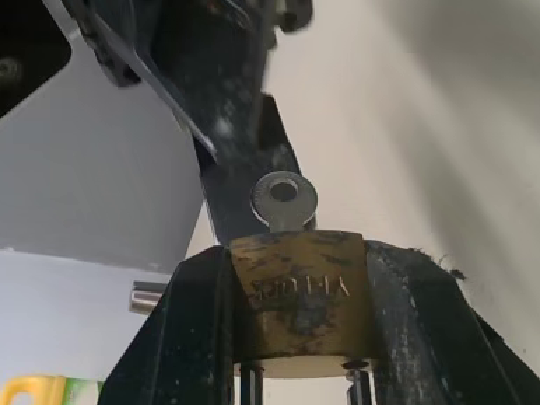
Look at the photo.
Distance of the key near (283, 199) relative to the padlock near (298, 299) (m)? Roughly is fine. around 0.02 meters
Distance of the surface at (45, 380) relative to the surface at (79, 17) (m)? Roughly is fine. around 0.61 meters
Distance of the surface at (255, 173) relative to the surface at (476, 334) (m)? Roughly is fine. around 0.05 meters
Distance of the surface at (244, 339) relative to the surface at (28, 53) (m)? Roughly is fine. around 0.11 meters
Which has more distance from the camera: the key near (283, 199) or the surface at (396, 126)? the surface at (396, 126)
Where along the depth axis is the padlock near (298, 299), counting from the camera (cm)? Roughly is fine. around 9 centimeters
